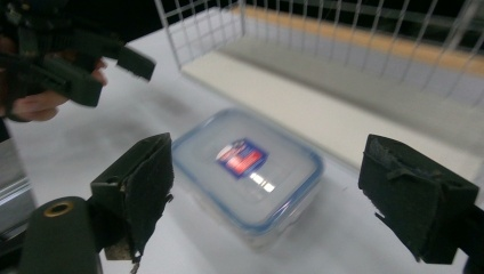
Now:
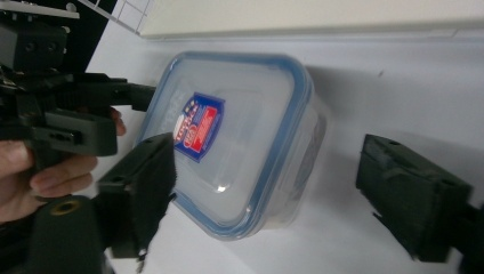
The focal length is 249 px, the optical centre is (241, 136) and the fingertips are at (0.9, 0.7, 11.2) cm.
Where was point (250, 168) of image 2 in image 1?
[277, 198]
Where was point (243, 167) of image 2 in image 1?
[272, 196]
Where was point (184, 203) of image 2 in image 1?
[217, 201]
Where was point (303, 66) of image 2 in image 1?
[324, 163]
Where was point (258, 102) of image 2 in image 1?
[291, 167]
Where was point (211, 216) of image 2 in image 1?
[237, 216]
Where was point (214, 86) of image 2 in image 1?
[261, 141]
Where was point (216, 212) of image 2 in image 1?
[242, 214]
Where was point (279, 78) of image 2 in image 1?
[307, 161]
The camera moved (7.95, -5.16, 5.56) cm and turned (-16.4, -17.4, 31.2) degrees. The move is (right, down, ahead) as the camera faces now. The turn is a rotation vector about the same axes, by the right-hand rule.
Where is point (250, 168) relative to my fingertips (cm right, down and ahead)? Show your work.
Same point in image 1: (277, 198)
Lens distortion: small
Without the rotation = (277, 198) rotated by (16.4, 17.4, -31.2) degrees = (366, 79)
Parallax in x = 366 − 250 = 116 px
Pixels from centre = 366 − 241 = 125 px
Depth = (focal length × move right − pixels from centre × move ahead) / parallax = (249 × 7.95 − 125 × 5.56) / 116 = (1979.55 − 695) / 116 = 1284.55 / 116 = 11.1 cm
Right of the camera = (x − centre x) × depth / focal length = (250 − 241) × 11.1 / 249 = 0.4 cm
Down from the camera = (y − centre y) × depth / focal length = (168 − 136) × 11.1 / 249 = 1.4 cm
From the fingertips = (right, down, depth) − fingertips = (0.4, 1.4, 11.1) − (0.9, 0.7, 11.2) = (-0.5, 0.7, -0.1) cm
Between the fingers? yes
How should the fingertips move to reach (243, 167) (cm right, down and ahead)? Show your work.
Same point in image 1: (272, 196)
Lens distortion: small
Without the rotation = (272, 196) rotated by (16.4, 17.4, -31.2) degrees = (360, 81)
Parallax in x = 360 − 243 = 117 px
Pixels from centre = 360 − 241 = 119 px
Depth = (focal length × move right − pixels from centre × move ahead) / parallax = (249 × 7.95 − 119 × 5.56) / 117 = (1979.55 − 661.64) / 117 = 1317.91 / 117 = 11.3 cm
Right of the camera = (x − centre x) × depth / focal length = (243 − 241) × 11.3 / 249 = 0.1 cm
Down from the camera = (y − centre y) × depth / focal length = (167 − 136) × 11.3 / 249 = 1.4 cm
From the fingertips = (right, down, depth) − fingertips = (0.1, 1.4, 11.3) − (0.9, 0.7, 11.2) = (-0.8, 0.7, 0.1) cm
Between the fingers? yes
